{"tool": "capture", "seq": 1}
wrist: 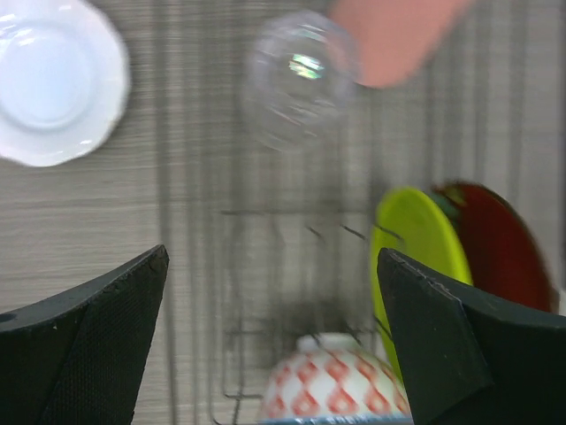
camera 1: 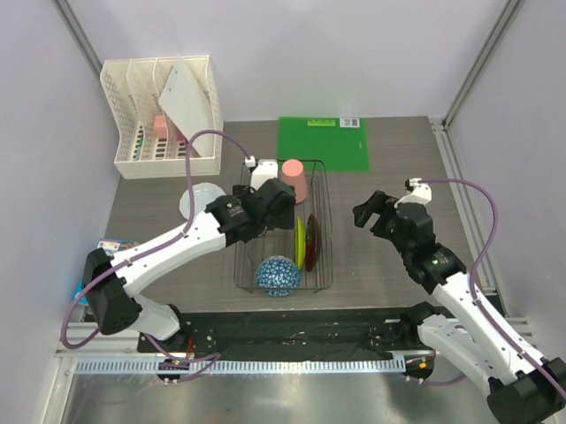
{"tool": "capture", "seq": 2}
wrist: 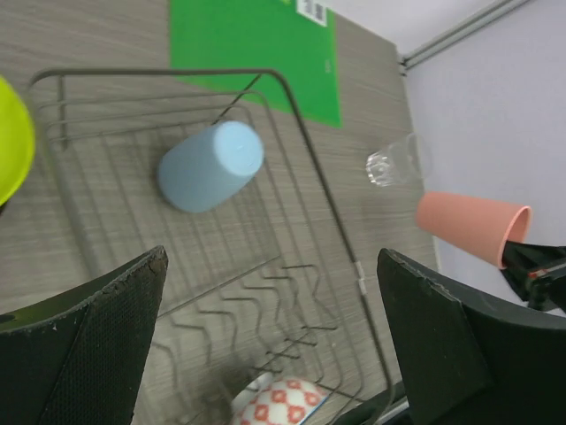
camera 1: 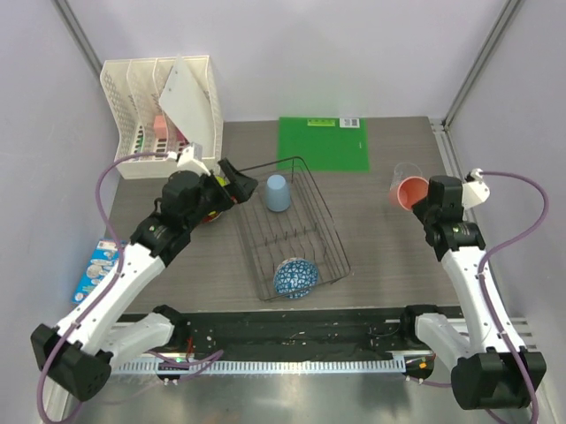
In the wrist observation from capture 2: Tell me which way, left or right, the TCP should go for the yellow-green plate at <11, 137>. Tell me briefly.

left

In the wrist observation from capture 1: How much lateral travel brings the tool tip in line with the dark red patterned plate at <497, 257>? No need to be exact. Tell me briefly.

My estimate is 13 cm right.

